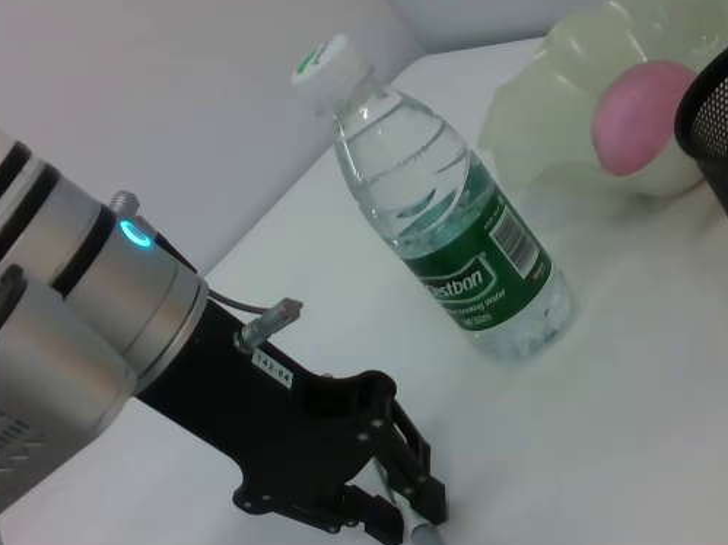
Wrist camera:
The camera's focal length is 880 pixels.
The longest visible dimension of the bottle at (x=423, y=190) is 17.9cm.
